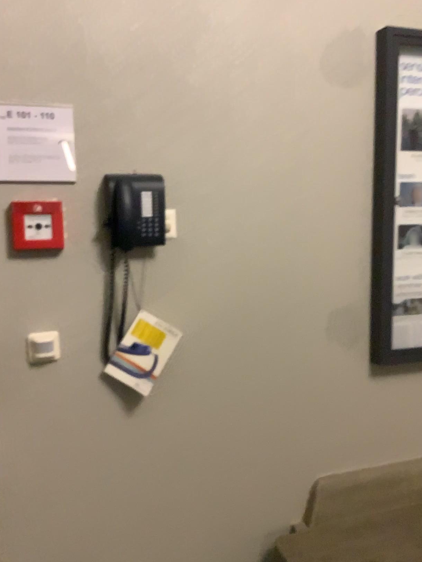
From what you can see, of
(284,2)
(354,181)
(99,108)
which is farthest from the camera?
(354,181)

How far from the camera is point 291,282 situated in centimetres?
186

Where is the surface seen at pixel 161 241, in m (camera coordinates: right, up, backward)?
(-0.15, 0.12, -1.69)

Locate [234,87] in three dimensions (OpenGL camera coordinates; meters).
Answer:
(0.07, 0.60, -1.72)

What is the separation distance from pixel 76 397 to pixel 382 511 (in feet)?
3.78

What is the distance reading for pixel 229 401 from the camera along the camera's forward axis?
1835mm

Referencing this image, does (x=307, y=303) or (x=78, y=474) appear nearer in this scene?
(x=78, y=474)

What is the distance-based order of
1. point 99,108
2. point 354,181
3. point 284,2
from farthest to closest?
point 354,181 → point 284,2 → point 99,108

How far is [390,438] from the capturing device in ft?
6.78

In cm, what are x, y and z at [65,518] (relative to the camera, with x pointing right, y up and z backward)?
(-43, -71, -170)

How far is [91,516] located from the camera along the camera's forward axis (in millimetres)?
1725

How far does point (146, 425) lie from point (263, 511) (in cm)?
53

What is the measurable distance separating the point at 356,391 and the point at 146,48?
134 cm

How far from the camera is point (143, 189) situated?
1.60 meters

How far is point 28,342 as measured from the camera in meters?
1.61

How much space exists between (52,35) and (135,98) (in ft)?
0.91

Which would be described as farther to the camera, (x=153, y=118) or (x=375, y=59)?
(x=375, y=59)

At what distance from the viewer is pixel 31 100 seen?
1541mm

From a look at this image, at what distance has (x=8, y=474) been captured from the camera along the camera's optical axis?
5.35 feet

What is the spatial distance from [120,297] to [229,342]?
1.27 feet

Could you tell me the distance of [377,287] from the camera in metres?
1.90

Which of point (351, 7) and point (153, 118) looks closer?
point (153, 118)

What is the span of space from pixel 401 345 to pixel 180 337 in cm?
83
